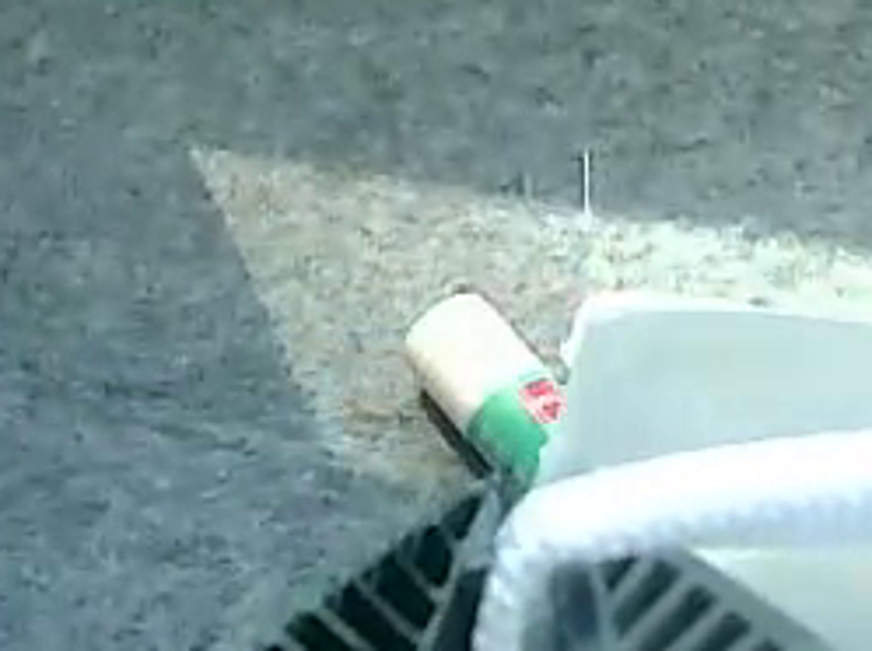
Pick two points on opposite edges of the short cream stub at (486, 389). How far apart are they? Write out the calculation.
Real size ~ 2.2 cm
Edges: (443, 425), (532, 351)
Size in pixels = sqrt((532 - 443)**2 + (425 - 351)**2) = 116 px
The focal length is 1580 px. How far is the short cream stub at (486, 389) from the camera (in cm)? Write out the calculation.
Depth = focal length * real size / size in pixels = 1580 * 2.2 / 116 = 30.0 cm
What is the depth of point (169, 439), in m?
0.305
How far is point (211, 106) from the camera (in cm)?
34.5
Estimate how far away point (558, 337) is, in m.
0.313
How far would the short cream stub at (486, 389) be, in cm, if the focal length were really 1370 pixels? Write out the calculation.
Depth = focal length * real size / size in pixels = 1370 * 2.2 / 116 = 26.0 cm
